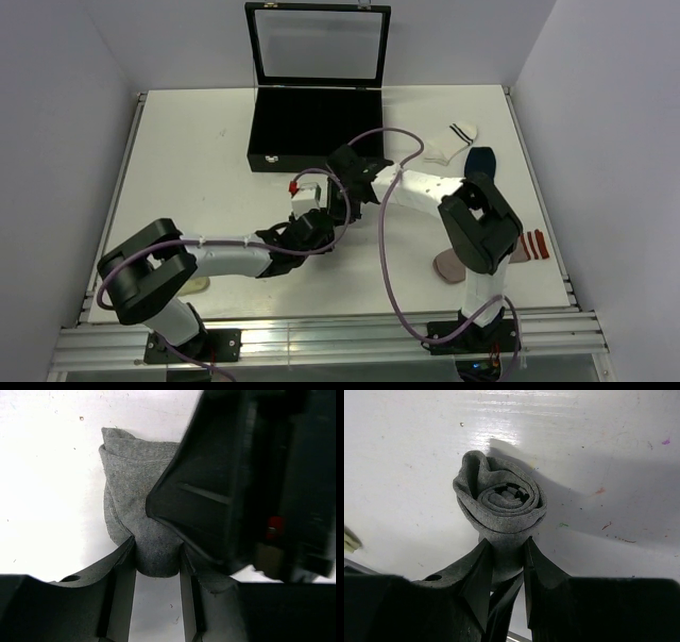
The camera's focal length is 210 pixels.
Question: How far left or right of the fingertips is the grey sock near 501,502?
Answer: left by 4 millimetres

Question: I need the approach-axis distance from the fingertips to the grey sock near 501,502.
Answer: 9 millimetres

